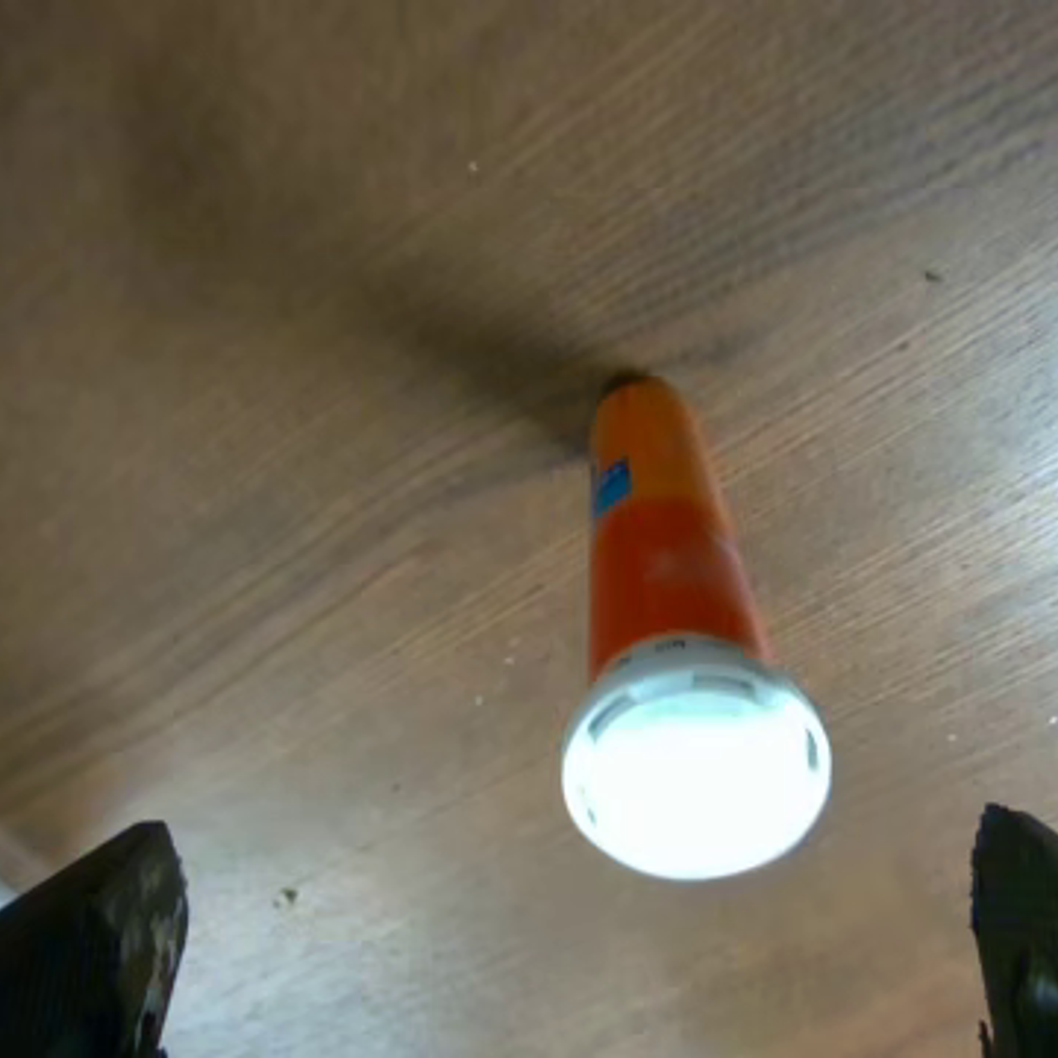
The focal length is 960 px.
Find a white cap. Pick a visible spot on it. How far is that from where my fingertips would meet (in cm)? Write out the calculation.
Where the fingertips would meet: pixel (539, 876), depth ≈ 9.5 cm
White cap: pixel (697, 747), depth ≈ 11.9 cm
Forward = object depth - fingertip depth = 11.9 - 9.5 = 2.4 cm
Right of the fingertips ≈ 2.0 cm
Down from the fingertips ≈ -0.7 cm
Total distance = √(forward² + right² + down²) = √(2.4² + 2.0² + (-0.7)²) = 3.2 cm
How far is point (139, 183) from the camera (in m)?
0.23
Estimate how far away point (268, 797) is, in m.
0.30
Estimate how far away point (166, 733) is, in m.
0.29
